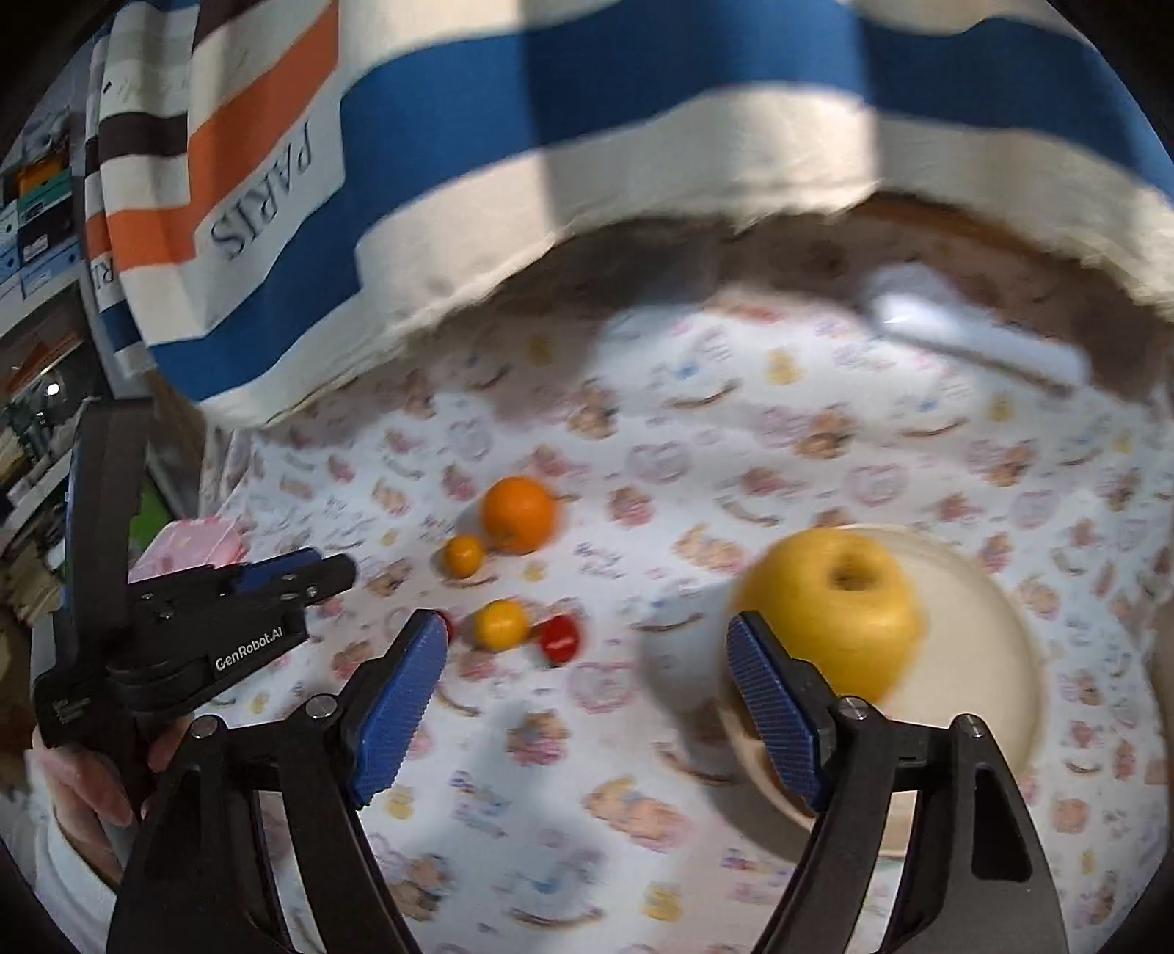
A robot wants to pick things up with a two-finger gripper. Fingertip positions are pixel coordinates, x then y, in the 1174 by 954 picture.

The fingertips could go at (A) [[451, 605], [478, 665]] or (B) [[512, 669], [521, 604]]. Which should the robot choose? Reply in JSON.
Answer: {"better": "B", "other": "slips"}

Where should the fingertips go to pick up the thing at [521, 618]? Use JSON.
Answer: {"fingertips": [[500, 680], [513, 595]]}

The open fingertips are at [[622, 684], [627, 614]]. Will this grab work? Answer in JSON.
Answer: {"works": false, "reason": "misses"}

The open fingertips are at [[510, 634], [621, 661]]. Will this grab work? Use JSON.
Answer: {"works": false, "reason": "blocked"}

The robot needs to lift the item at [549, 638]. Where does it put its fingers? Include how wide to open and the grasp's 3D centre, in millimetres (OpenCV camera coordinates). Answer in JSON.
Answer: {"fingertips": [[552, 704], [570, 598]], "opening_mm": 70, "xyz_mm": [-14, 84, 237]}

